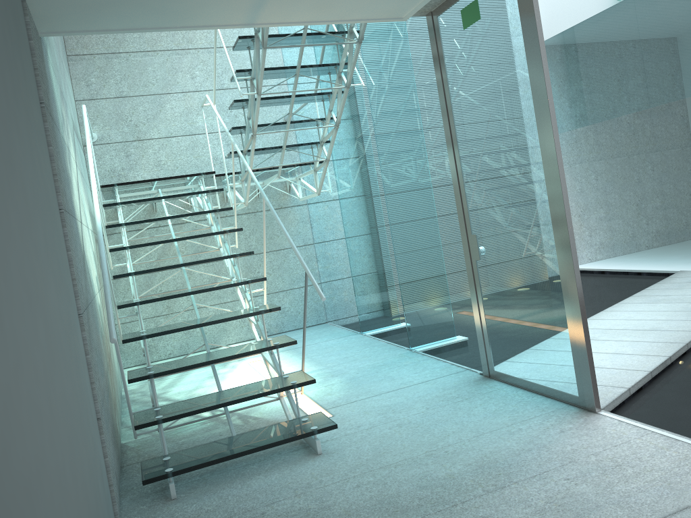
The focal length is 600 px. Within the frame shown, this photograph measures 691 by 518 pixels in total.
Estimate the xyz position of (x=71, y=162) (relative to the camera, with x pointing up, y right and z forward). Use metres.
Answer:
(0.42, -1.51, 3.30)

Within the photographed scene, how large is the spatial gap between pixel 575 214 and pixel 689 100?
2.39 m

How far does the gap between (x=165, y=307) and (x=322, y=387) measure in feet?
7.78

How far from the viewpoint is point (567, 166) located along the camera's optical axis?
715 centimetres

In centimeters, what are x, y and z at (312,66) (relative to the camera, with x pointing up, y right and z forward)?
(119, -23, 415)

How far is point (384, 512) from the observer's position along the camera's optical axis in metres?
2.02

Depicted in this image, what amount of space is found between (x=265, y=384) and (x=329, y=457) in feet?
1.75

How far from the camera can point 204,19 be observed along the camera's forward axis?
8.95 ft

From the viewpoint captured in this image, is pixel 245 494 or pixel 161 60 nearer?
pixel 245 494

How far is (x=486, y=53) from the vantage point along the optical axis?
9.46 ft

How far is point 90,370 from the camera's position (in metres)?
2.27

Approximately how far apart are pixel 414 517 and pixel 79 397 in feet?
3.72

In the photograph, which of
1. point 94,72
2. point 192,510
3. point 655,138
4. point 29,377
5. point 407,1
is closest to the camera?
point 29,377

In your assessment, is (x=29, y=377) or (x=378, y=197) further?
(x=378, y=197)

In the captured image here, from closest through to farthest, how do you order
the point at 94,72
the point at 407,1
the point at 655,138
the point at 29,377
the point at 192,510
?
the point at 29,377 < the point at 192,510 < the point at 407,1 < the point at 94,72 < the point at 655,138

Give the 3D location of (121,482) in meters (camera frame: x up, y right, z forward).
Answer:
(-1.09, -1.00, 2.68)

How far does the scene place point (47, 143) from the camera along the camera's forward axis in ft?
7.36

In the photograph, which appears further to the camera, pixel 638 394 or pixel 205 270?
pixel 205 270

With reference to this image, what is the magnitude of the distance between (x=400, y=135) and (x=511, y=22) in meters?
1.28

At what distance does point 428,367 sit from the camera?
3.74 metres

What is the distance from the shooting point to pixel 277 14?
2.81 m

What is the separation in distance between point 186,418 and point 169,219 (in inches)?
52.4

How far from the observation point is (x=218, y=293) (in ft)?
18.6
